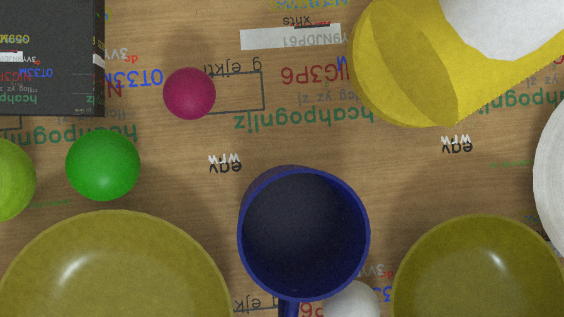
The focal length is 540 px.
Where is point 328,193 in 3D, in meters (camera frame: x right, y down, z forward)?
(0.040, 0.030, 0.467)

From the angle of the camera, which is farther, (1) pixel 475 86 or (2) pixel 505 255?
(2) pixel 505 255

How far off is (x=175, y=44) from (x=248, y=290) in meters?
0.22

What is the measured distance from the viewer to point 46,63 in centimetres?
42.4

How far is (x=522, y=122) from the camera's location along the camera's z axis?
1.577 ft

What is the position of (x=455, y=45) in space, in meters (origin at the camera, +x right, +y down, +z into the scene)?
(0.095, -0.062, 0.297)

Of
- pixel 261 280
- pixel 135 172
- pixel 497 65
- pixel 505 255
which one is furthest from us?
pixel 505 255

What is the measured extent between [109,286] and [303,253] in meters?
0.17

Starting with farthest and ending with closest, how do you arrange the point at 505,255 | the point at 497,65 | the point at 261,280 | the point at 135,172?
1. the point at 505,255
2. the point at 135,172
3. the point at 261,280
4. the point at 497,65

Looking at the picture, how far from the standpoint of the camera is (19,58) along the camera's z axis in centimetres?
42.2

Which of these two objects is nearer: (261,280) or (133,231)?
(261,280)

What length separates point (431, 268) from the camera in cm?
47.3

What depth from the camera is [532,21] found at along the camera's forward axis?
250 millimetres

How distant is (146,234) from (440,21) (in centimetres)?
28.2

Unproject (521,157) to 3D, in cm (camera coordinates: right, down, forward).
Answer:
(21.2, -0.1, 48.1)

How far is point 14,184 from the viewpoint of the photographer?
40.4cm

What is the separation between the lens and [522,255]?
459 millimetres

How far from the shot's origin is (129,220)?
432 mm

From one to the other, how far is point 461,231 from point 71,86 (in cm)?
34.1

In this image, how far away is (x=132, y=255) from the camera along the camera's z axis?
0.46 meters

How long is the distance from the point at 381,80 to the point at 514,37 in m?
0.17

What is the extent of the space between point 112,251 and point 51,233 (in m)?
0.05

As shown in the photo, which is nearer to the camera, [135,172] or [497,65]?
[497,65]
